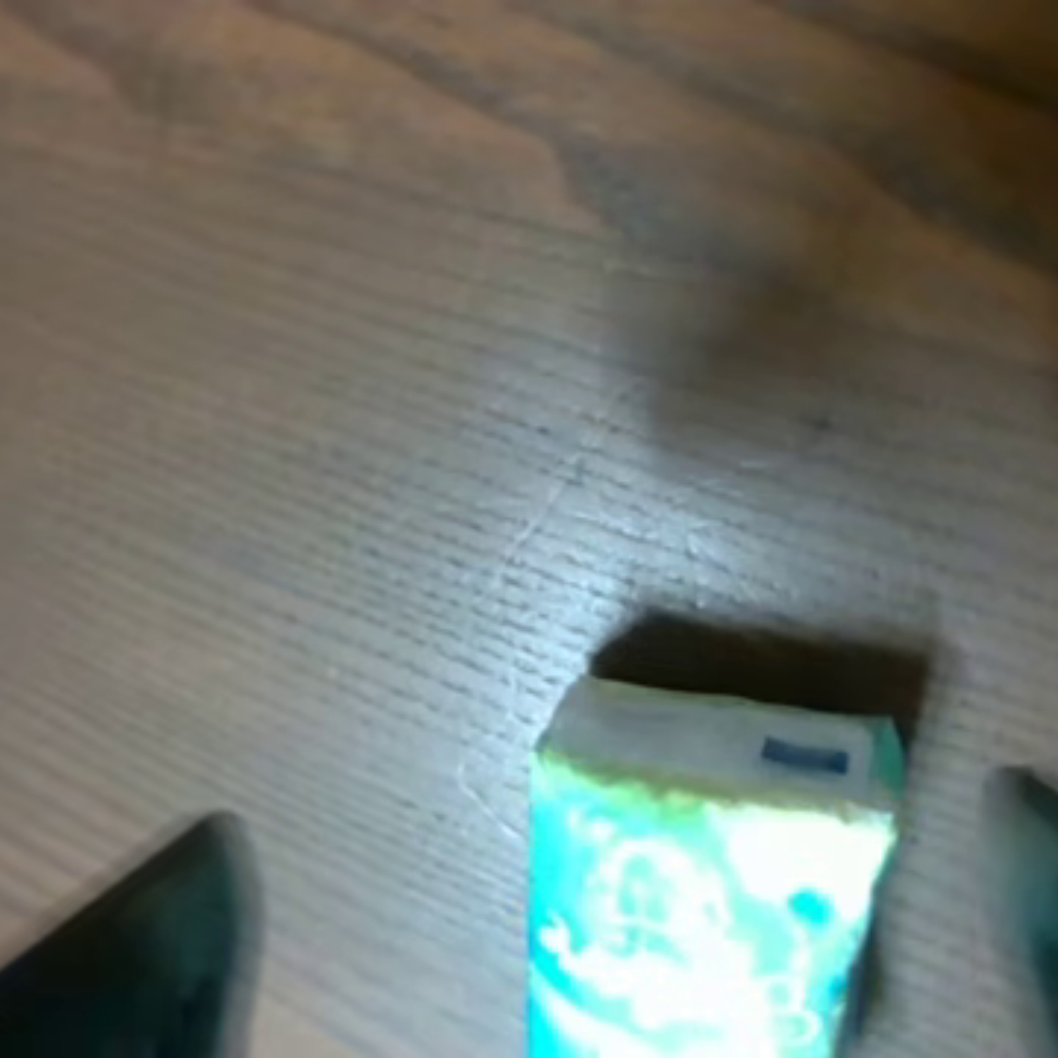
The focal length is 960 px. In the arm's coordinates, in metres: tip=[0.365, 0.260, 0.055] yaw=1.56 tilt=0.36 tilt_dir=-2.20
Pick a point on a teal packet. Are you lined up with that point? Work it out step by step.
Teal packet: at (712, 797)
Going straight down, the gripper lands at: (709, 656)
Error right in the image ≈ 0.006 m
Error up in the image ≈ -0.008 m
Image right, in the arm's axes = (cos(yaw), sin(yaw)) = (cos(1.56), sin(1.56)) = (0.011, 1.000)
Image up, in the arm's axes = (-sin(yaw), cos(yaw)) = (-1.000, 0.011)
Move = error right * image right + error up * image up = 0.006 * (0.011, 1.000) + (-0.008) * (-1.000, 0.011) = (0.008, 0.006) m
Target = tip + move = (0.365, 0.260) + (0.008, 0.006) = (0.373, 0.266) m
Distance to move = sqrt(0.008^2 + 0.006^2) = 0.010 m
Lined up (within 0.02 m)? 0.010 < 0.02, so yes
